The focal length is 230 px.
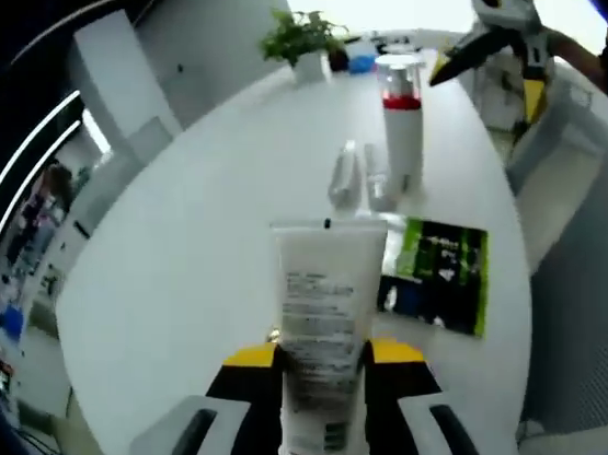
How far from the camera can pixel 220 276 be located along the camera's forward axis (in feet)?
0.902

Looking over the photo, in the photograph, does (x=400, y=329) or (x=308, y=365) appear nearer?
(x=308, y=365)

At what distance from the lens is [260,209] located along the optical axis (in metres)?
0.336

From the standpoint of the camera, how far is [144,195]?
1.931 feet

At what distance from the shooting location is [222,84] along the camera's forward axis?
2260mm

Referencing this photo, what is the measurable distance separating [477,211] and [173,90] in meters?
3.405

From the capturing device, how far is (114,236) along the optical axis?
19.59 inches

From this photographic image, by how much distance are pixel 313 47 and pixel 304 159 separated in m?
0.684

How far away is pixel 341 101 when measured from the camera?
0.563 m

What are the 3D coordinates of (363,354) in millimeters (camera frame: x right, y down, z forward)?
(28, 61, 97)

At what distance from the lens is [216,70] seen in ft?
6.913

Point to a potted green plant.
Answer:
[302,42]

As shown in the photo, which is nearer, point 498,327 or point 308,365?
point 308,365

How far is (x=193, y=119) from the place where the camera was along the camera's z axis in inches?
105.88

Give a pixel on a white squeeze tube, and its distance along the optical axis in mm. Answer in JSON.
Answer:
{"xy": [319, 336], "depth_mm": 95}

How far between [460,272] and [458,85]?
0.671 m

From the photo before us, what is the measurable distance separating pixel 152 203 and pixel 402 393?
2.078ft

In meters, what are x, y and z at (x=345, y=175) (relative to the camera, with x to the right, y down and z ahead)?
(0.052, -0.066, 0.286)

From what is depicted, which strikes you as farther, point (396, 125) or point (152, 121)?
point (152, 121)
